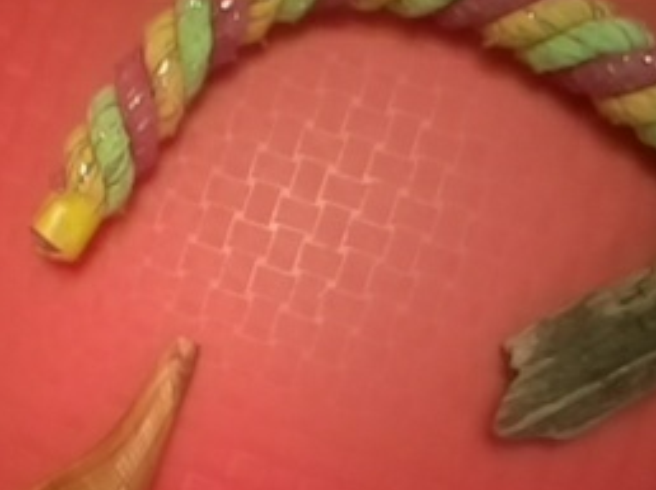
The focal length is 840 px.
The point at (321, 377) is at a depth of 186 mm.
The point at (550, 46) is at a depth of 193 mm.
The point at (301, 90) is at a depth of 200 mm.
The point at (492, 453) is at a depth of 185 mm.
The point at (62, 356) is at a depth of 184 mm.
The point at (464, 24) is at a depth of 197 mm.
